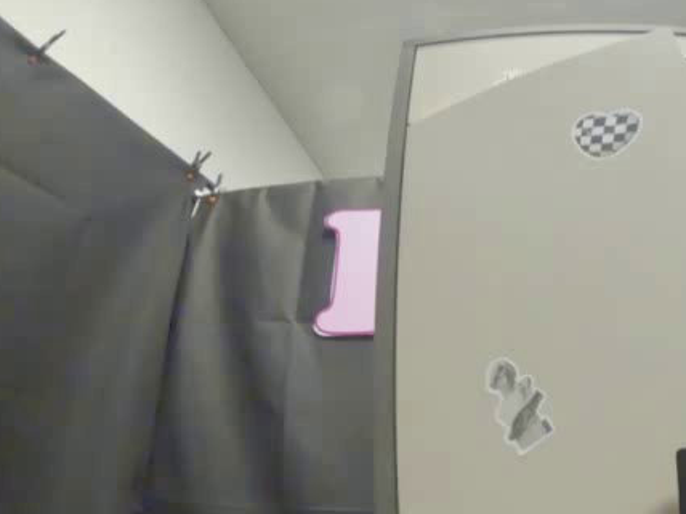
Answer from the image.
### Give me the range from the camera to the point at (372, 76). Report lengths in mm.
2686 mm.

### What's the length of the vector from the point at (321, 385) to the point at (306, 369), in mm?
50 mm.

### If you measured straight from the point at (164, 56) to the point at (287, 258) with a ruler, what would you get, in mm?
1439 mm.

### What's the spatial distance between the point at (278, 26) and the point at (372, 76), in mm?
624 mm.

